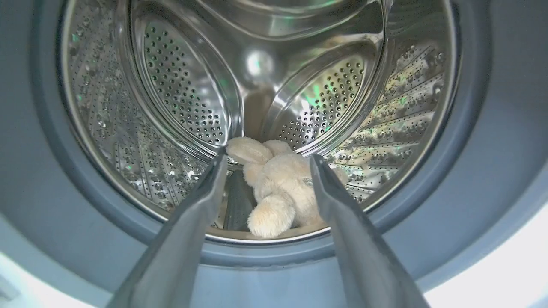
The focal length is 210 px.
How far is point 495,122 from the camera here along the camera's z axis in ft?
0.446

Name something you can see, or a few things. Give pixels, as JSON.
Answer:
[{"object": "washing machine", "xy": [180, 86]}]

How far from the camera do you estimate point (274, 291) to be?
20.3cm

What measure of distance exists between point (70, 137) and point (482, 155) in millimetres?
306

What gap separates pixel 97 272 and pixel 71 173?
2.91 inches

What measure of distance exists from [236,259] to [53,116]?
0.677 feet

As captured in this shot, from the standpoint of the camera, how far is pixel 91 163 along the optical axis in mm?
174

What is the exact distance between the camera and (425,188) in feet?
0.622

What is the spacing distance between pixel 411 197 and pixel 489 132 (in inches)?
3.40

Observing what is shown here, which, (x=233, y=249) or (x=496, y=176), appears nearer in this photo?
(x=496, y=176)

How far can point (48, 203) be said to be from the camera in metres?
0.125

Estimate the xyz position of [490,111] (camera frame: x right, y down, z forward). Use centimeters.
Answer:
(15.4, -2.7, 13.9)

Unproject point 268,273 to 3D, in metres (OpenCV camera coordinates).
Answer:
(-0.004, 0.133, 0.221)

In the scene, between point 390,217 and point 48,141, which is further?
point 390,217

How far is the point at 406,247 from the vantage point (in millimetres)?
180

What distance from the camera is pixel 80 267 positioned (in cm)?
13.3

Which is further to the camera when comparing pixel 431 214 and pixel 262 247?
pixel 262 247

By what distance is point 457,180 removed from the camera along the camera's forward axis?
0.529 ft
